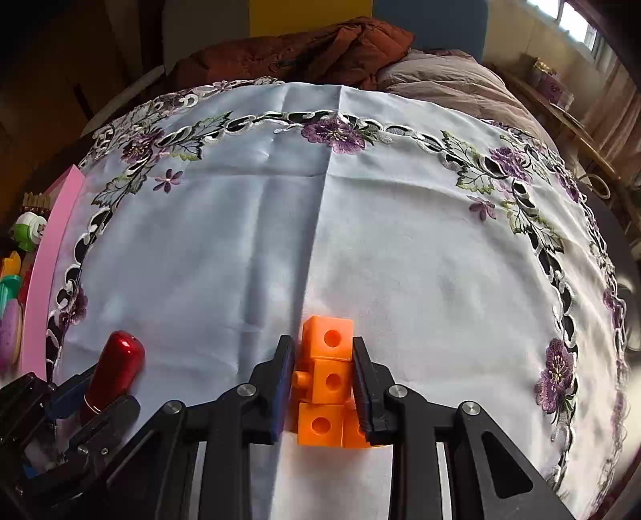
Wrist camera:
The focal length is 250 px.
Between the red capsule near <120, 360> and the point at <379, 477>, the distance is 152 mm.
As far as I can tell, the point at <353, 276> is 142 mm from the camera.
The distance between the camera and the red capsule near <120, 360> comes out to 97 mm.
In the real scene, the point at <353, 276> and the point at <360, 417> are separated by 82 mm, point to point.
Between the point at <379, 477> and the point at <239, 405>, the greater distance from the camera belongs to the point at <379, 477>.
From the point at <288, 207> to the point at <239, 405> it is 128 mm.
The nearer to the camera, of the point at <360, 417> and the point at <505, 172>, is the point at <360, 417>.
